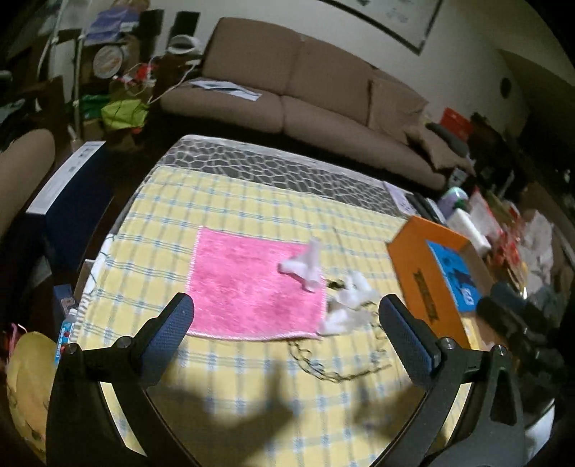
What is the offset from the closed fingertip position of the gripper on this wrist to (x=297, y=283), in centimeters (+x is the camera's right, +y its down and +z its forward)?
(1.4, 2.9, 14.2)

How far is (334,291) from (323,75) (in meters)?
1.521

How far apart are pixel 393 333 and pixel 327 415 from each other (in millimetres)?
173

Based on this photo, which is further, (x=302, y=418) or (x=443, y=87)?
(x=443, y=87)

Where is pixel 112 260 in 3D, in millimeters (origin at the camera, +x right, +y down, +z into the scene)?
(-217, 37, 215)

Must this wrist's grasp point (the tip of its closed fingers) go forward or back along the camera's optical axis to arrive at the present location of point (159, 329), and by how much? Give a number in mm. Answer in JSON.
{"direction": "back", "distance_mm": 59}

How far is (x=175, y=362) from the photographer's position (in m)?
0.172

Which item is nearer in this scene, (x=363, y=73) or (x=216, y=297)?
(x=216, y=297)

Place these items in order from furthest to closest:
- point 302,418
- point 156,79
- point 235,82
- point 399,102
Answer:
1. point 399,102
2. point 235,82
3. point 156,79
4. point 302,418

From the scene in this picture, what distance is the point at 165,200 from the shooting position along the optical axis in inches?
12.51

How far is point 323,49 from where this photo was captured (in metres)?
1.154

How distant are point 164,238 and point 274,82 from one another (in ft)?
4.570

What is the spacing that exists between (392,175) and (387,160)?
109 mm

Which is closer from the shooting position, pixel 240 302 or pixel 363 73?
pixel 240 302

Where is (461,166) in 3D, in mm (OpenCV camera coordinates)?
(1270, -476, 1184)

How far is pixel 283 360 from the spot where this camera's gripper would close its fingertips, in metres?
0.133

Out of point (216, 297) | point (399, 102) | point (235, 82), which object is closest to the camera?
point (216, 297)

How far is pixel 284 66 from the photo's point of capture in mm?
1190

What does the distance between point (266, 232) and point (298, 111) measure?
3.091 feet

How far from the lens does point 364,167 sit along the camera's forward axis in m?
1.142

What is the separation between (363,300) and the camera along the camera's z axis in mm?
267

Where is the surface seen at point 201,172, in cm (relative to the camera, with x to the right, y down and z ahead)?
(-16.1, -11.4, 39.5)

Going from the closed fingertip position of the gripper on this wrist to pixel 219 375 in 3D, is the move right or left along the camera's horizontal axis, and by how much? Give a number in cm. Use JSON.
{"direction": "left", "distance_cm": 6.6}

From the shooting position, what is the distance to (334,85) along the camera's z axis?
129.4 cm

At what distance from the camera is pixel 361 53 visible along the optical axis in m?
1.282

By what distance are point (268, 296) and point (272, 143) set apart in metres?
0.901

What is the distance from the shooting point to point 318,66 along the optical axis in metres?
1.215
